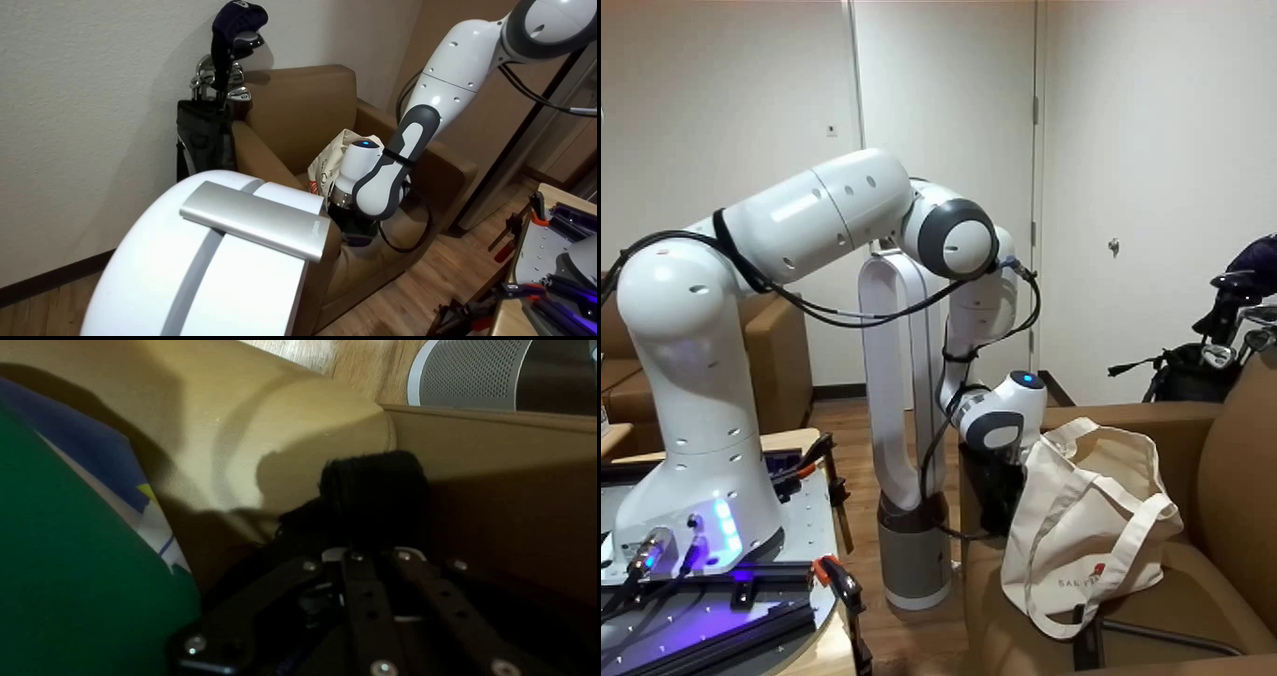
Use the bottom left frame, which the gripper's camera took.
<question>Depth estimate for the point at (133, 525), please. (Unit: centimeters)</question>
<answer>The point at (133, 525) sits 16.2 centimeters from the camera.</answer>
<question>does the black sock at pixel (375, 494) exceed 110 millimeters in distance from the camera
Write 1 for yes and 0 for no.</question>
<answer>1</answer>
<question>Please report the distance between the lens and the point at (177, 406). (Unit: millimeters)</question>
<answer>From the lens, the point at (177, 406) is about 182 millimeters away.</answer>
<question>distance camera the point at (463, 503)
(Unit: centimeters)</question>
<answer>Looking through the camera, the point at (463, 503) is about 17.0 centimeters away.</answer>
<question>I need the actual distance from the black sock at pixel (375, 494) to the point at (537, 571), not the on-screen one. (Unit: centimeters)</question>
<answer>The segment joining the black sock at pixel (375, 494) and the point at (537, 571) has a length of 6.6 centimeters.</answer>
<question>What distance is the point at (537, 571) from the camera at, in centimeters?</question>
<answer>The point at (537, 571) is at a depth of 12.8 centimeters.</answer>
